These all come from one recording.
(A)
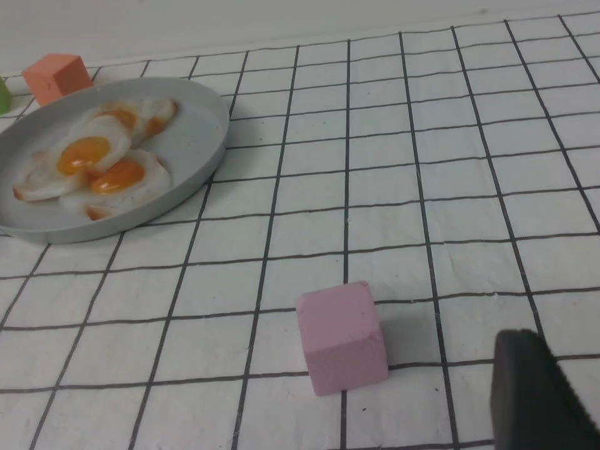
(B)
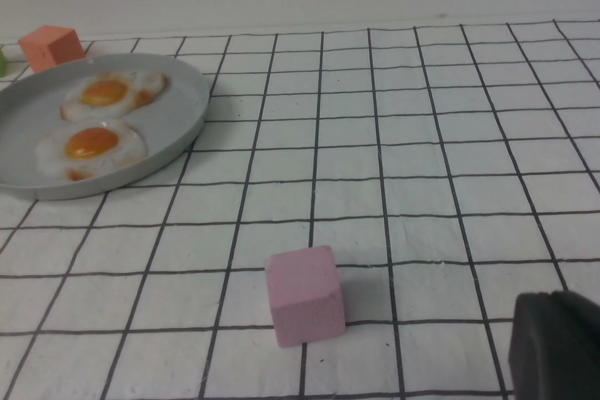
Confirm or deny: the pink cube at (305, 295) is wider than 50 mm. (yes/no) No
